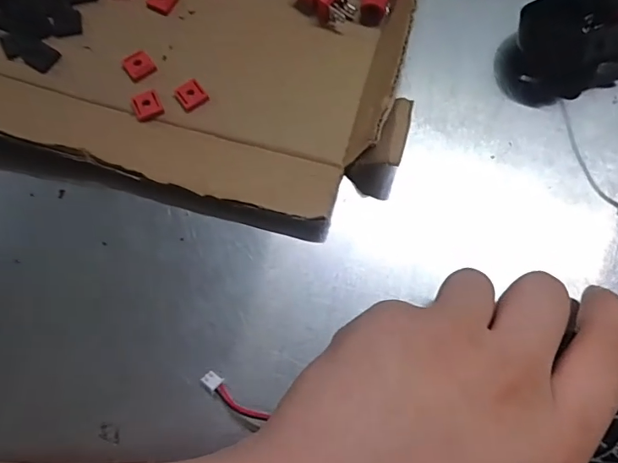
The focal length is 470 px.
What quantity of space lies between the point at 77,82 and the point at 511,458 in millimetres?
251

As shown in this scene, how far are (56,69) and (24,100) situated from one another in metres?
0.02

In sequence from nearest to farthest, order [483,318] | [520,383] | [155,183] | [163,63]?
[520,383] < [483,318] < [155,183] < [163,63]

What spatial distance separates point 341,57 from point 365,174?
0.07 m

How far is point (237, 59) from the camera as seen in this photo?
24.8 centimetres

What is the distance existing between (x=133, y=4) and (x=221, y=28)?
0.05 meters

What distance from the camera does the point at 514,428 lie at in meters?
0.13

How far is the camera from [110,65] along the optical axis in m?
0.25

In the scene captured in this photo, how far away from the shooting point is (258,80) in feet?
0.81

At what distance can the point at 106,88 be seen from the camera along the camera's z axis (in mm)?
243

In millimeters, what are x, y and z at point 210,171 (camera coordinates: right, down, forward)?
(-46, -28, 224)

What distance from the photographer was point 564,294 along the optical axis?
0.554 feet

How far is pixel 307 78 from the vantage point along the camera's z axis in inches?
9.74

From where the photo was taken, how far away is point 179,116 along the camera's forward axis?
0.24 meters

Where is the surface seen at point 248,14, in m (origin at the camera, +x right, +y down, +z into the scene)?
(-0.033, -0.119, 0.257)

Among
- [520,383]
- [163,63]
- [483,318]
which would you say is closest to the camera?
[520,383]

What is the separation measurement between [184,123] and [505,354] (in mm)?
181

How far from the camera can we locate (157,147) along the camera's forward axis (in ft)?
0.75

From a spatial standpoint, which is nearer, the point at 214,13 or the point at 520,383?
the point at 520,383

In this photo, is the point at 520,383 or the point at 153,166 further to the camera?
the point at 153,166

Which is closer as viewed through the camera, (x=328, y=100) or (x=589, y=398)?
(x=589, y=398)

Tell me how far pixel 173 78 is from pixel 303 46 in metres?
0.07

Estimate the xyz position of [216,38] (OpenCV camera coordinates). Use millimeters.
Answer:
(-49, -104, 252)
